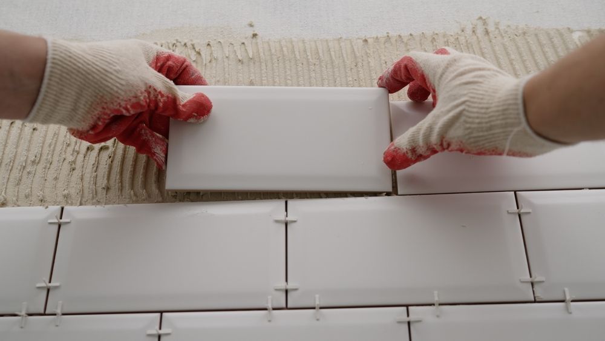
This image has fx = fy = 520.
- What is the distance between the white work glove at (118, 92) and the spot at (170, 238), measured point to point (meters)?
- 0.143 meters
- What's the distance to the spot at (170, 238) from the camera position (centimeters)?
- 49.2 centimeters
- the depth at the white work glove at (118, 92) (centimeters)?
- 44.0 centimeters
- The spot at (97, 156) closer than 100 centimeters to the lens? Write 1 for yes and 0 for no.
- 1
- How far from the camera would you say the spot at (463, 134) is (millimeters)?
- 425 millimeters
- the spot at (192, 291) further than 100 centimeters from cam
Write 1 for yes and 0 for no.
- 0
